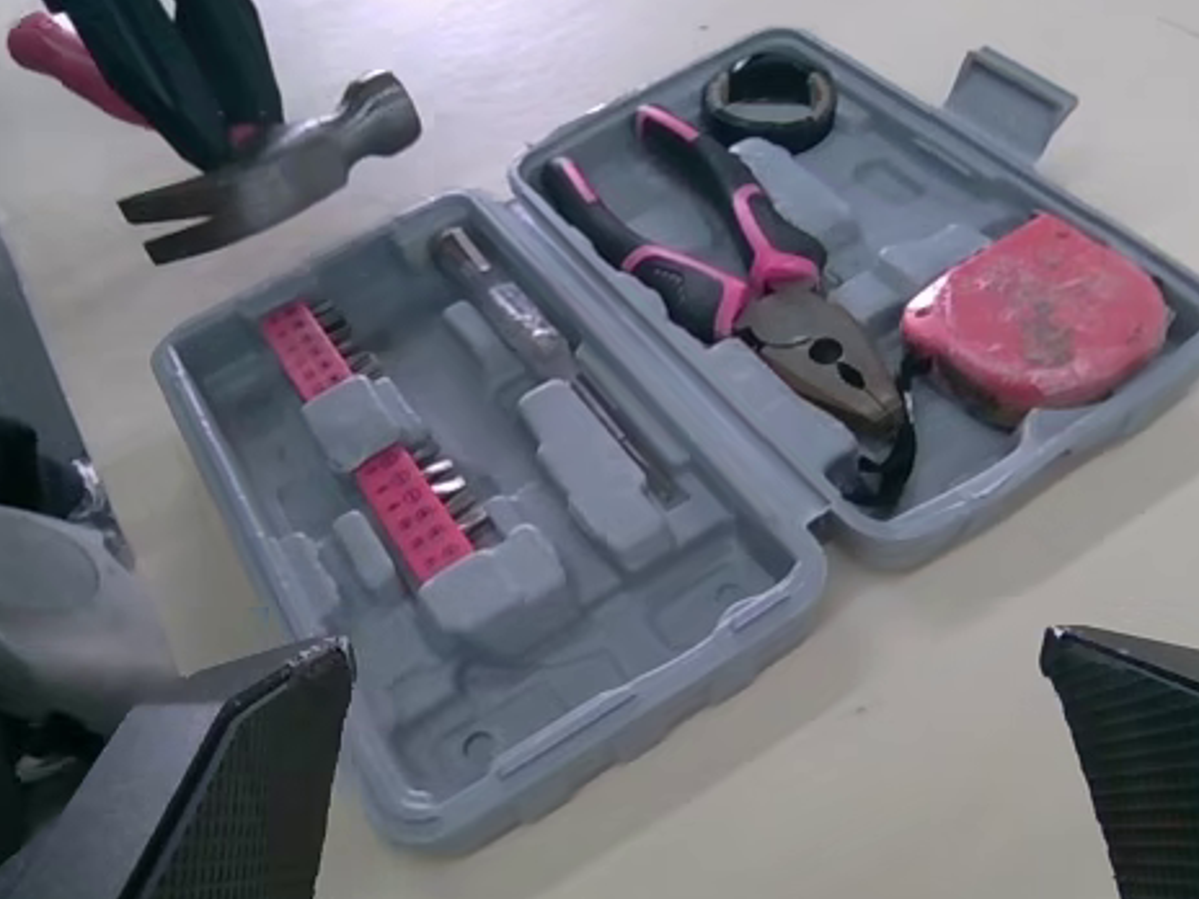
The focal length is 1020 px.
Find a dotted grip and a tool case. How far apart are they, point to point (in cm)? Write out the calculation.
Dotted grip: pixel (406, 507), depth ≈ 26.7 cm
Tool case: pixel (523, 670), depth ≈ 24.4 cm
Difference across the image ≈ 5.1 cm
Depth difference = 26.7 - 24.4 = 2.3 cm
Straight-line distance = sqrt(difference across the image^2 + depth difference^2) = sqrt(5.1^2 + 2.3^2) = 5.6 cm
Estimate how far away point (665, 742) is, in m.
0.238
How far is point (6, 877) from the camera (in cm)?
6.2
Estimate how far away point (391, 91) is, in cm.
25.8
